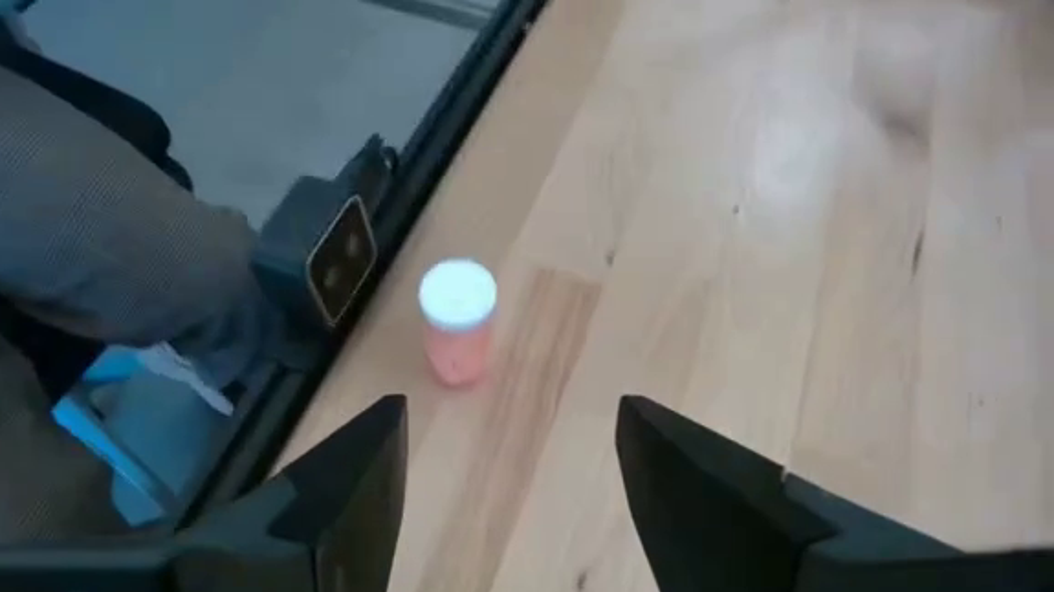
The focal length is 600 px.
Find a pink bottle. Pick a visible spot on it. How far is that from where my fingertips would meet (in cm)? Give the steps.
Where the fingertips would meet: pixel (525, 431), depth: about 10.9 cm
Pink bottle: pixel (457, 290), depth: about 20.8 cm
Forward = object depth - fingertip depth = 20.8 - 10.9 = 9.9 cm
Right of the fingertips: about -1.4 cm
Down from the fingertips: about -3.2 cm
Distance = sqrt(forward^2 + right^2 + down^2) = sqrt(9.9^2 + (-1.4)^2 + (-3.2)^2) = 10.5 cm
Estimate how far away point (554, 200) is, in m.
0.31
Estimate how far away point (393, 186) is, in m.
0.31
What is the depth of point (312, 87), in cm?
144.9
